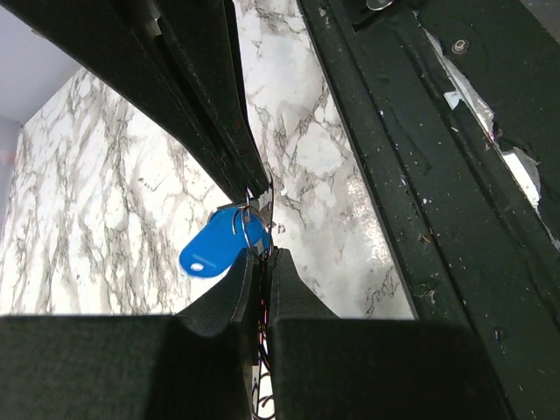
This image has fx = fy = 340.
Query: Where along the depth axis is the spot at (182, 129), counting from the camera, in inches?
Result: 4.2 inches
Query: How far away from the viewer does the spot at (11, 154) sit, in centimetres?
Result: 76.8 centimetres
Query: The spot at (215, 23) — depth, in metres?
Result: 0.087 metres
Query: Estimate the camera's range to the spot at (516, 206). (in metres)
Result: 0.218 metres
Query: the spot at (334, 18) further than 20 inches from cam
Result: No
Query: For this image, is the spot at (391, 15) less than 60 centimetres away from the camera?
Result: Yes
